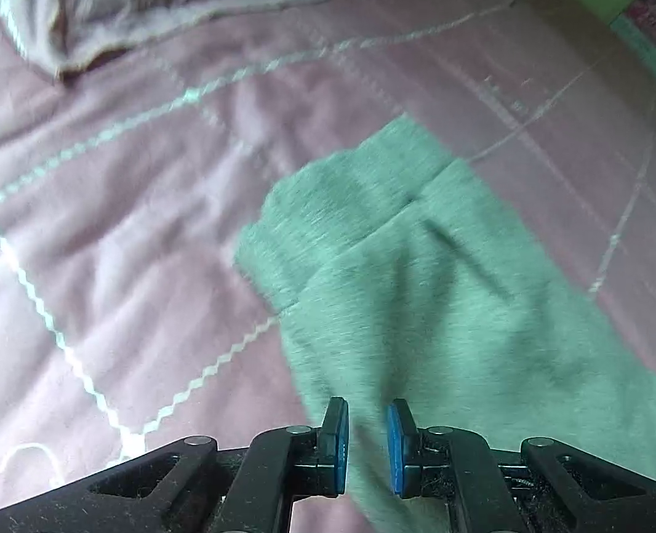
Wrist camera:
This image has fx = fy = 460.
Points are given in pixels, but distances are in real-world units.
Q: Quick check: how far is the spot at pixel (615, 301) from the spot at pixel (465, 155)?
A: 7 in
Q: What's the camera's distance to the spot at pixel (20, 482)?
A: 5 in
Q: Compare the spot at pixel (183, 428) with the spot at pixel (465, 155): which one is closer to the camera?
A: The spot at pixel (183, 428)
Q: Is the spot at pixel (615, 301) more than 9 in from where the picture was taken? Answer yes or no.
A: Yes
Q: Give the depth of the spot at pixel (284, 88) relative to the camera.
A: 12 in
